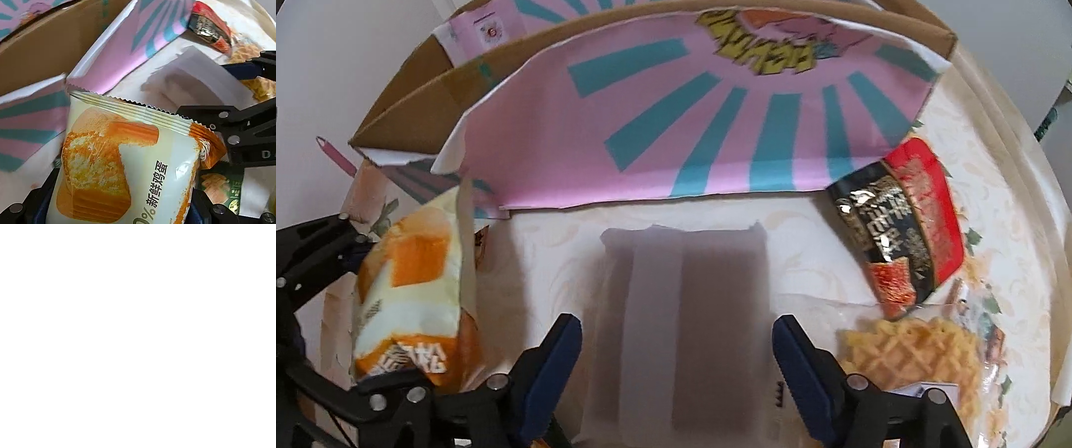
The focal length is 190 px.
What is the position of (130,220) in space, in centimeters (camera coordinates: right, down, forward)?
(-0.2, 4.4, 6.6)

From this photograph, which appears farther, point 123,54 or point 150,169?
point 123,54

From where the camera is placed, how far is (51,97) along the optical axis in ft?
0.373

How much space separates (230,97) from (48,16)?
0.838 ft

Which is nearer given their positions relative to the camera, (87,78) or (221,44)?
(87,78)

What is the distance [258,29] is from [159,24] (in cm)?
27.2

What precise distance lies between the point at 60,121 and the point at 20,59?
0.255ft

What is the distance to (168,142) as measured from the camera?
0.267 ft

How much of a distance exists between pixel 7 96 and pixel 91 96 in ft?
0.144

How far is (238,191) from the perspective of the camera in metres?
0.142

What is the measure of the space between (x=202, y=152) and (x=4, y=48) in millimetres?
108

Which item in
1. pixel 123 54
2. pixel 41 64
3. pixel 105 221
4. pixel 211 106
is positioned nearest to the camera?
pixel 105 221

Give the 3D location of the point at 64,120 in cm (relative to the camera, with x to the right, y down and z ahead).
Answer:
(-6.2, 0.7, 14.9)

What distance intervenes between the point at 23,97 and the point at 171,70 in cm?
12.7

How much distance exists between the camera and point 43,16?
0.719 ft

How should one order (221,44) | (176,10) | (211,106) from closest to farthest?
(211,106) < (176,10) < (221,44)

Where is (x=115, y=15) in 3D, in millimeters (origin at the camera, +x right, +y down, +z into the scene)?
(-14, -65, 111)

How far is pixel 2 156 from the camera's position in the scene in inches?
4.22

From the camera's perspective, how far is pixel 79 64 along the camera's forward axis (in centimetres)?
9.8

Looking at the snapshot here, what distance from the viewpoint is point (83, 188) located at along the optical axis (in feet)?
0.228

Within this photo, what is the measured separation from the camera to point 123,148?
77 millimetres

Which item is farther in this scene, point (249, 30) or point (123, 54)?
point (249, 30)

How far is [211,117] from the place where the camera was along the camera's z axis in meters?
0.125
